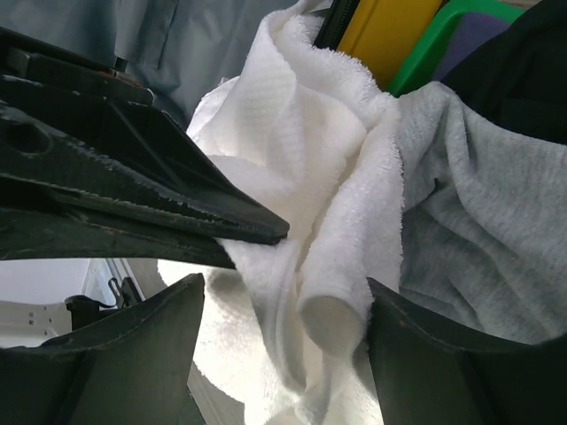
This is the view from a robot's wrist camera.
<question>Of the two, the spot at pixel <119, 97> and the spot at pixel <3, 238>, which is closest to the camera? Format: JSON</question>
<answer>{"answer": "spot at pixel <3, 238>"}</answer>
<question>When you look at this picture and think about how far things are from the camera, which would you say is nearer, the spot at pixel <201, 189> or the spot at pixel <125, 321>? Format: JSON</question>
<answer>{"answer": "spot at pixel <125, 321>"}</answer>
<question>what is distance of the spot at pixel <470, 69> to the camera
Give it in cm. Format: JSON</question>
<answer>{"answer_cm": 14.6}</answer>
